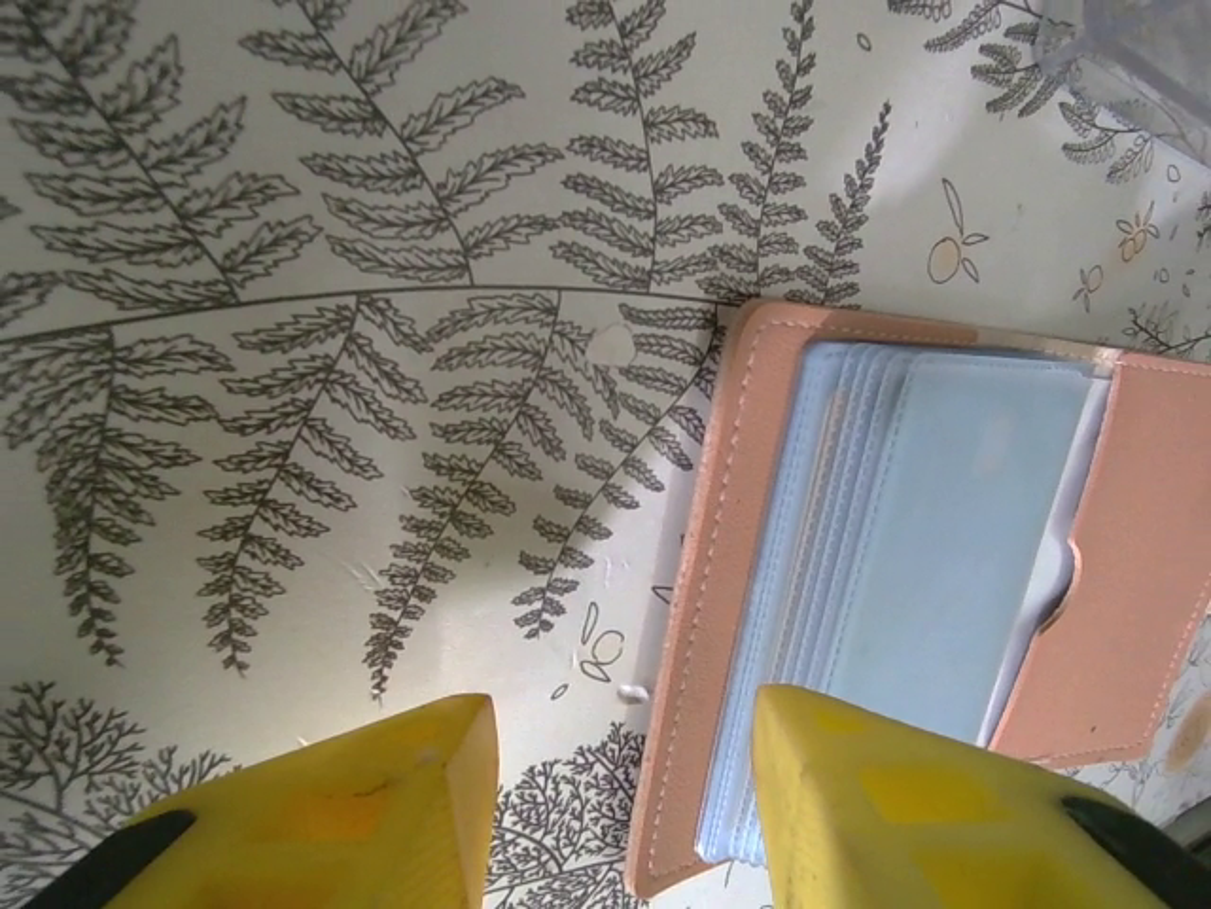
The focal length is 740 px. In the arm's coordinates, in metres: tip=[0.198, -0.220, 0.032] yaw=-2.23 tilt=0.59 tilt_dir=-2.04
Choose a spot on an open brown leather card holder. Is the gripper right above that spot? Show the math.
Open brown leather card holder: pixel (691, 627)
Going straight down, the gripper lands at: (552, 650)
Gap right in the picture ≈ 0.022 m
Gap up in the picture ≈ -0.001 m
Picture right, in the arm's axes = (cos(yaw), sin(yaw)) = (cos(-2.23), sin(-2.23)) = (-0.612, -0.790)
Picture up, in the arm's axes = (-sin(yaw), cos(yaw)) = (0.790, -0.612)
Move = gap right · picture right + gap up · picture up = 0.022 · (-0.612, -0.790) + (-0.001) · (0.790, -0.612) = (-0.014, -0.017) m
Goal = tip + move = (0.198, -0.220) + (-0.014, -0.017) = (0.184, -0.237) m
Distance to move = √((-0.014)² + (-0.017)²) = 0.022 m
Lined up (within 0.02 m)? 0.022 ≥ 0.02, so no
